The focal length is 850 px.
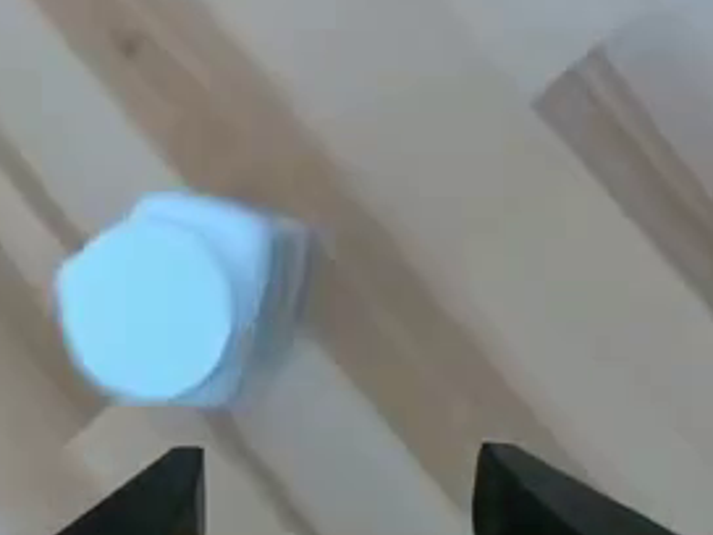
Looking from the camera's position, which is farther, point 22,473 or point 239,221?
point 22,473

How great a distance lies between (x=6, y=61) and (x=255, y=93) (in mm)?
83

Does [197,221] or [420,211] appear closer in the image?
[197,221]

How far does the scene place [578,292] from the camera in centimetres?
24.3

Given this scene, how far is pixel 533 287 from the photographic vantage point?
0.802 feet

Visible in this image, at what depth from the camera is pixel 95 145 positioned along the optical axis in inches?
10.24

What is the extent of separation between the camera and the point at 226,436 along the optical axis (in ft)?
0.844

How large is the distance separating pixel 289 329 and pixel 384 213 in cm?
4.4

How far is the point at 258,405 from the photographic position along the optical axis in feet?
0.839

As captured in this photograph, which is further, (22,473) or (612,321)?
(22,473)

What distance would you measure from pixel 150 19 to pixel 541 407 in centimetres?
16.2

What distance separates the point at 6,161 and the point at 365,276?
121mm

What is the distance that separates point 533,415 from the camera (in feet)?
0.804

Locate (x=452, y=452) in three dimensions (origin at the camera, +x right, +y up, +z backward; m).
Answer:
(0.027, -0.054, -0.248)

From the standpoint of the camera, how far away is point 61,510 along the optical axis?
26.5 centimetres

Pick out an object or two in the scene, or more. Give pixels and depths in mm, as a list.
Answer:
- white bottle (169, 305): 172 mm

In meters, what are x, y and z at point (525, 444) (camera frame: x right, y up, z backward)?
(0.047, -0.051, -0.246)

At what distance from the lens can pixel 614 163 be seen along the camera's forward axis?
0.791ft
